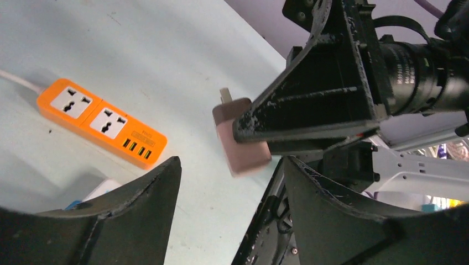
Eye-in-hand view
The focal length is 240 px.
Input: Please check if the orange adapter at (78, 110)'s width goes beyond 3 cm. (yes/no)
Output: Yes
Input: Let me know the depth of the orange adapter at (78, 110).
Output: Roughly 30 cm from the viewpoint.
